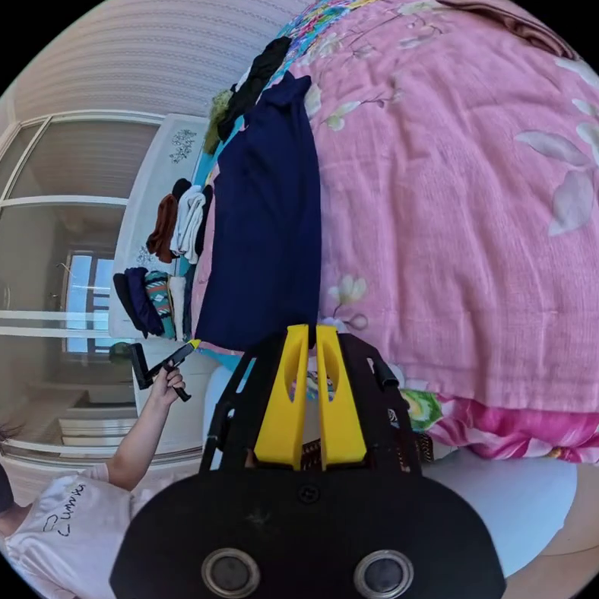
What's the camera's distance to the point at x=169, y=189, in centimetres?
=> 150.4 centimetres.
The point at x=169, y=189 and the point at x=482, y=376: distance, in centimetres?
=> 210.9 centimetres.
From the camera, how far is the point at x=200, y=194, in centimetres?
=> 89.1 centimetres.
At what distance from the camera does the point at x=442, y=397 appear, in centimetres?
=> 14.8 centimetres.
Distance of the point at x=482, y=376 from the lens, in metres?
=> 0.112 metres.
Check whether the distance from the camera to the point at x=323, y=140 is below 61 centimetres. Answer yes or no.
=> Yes.
